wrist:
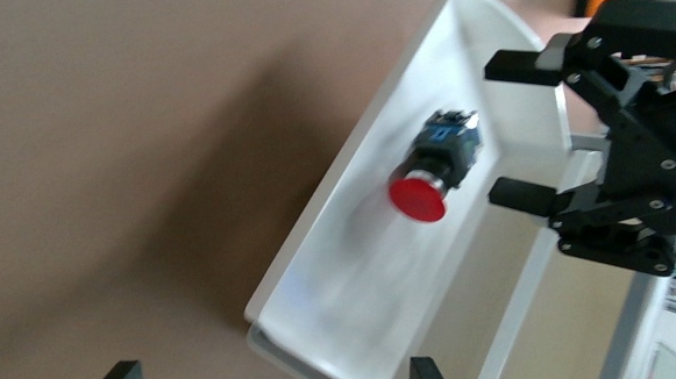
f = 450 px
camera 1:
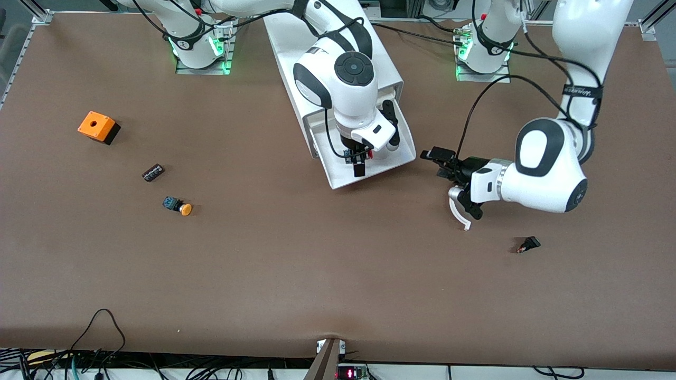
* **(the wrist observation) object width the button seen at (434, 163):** 0.040 metres
